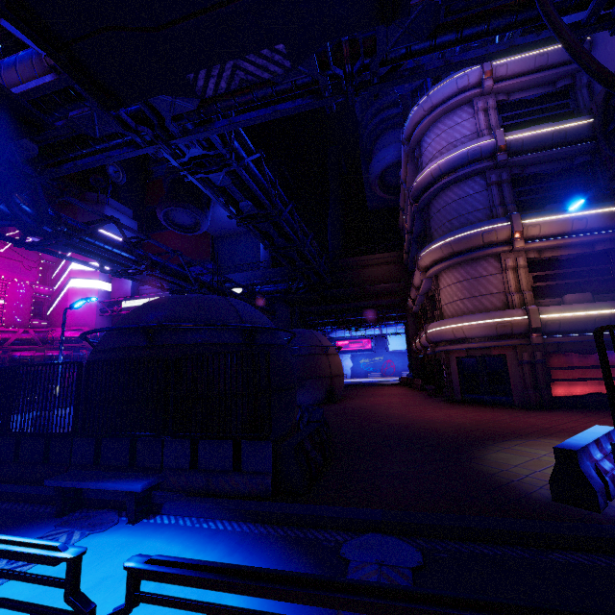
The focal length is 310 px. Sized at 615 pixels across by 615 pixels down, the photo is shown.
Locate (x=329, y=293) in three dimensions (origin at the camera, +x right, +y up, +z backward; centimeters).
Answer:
(235, 152, -3347)

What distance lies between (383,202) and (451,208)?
25.4 metres

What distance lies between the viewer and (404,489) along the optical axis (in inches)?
233

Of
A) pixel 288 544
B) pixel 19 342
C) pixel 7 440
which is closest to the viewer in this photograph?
pixel 288 544

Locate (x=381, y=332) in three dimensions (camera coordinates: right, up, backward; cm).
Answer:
(1240, -408, -5119)

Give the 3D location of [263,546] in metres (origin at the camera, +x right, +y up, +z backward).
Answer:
(-0.63, -3.45, -4.44)

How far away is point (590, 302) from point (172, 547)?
1863cm

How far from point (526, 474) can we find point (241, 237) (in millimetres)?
47417

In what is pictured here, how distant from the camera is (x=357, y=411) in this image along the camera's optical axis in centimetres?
1593

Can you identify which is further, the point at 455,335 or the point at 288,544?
the point at 455,335

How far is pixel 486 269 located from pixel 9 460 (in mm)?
19822

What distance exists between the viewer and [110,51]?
358 centimetres

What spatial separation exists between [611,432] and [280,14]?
8938mm

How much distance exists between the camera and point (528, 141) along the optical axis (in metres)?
15.7

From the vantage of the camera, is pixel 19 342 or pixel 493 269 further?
pixel 19 342

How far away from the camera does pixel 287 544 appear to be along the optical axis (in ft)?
14.6

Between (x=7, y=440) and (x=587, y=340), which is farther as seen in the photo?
(x=587, y=340)

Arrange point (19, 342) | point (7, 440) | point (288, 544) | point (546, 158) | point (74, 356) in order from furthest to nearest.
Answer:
point (19, 342) → point (74, 356) → point (546, 158) → point (7, 440) → point (288, 544)

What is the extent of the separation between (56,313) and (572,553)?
5267 cm

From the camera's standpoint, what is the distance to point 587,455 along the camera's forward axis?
17.0 ft

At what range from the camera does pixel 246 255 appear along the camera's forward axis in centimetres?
4884

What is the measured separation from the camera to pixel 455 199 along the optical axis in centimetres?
1767

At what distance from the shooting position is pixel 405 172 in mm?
24953
